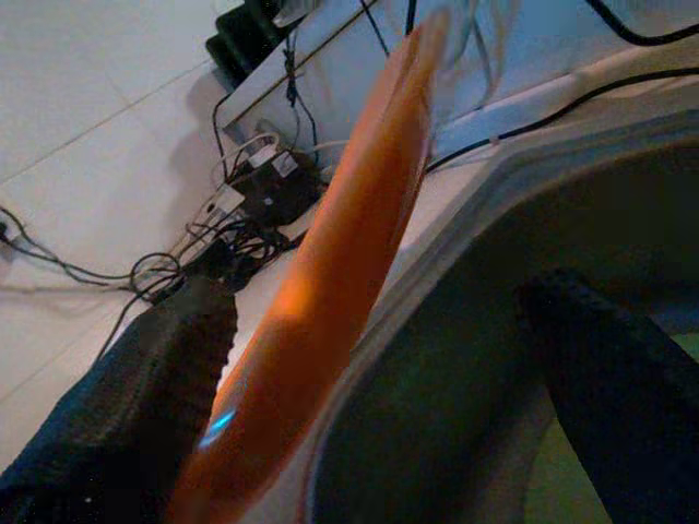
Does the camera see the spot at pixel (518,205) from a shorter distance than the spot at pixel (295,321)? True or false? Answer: False
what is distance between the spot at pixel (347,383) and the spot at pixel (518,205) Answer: 8.3 inches
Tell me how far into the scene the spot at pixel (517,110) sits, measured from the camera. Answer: 18.0 inches
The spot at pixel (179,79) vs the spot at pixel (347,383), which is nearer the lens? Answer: The spot at pixel (347,383)
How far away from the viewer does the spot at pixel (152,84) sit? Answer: 33.9 inches
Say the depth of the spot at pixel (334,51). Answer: 22.0 inches
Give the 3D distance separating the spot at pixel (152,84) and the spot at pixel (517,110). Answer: 28.5 inches
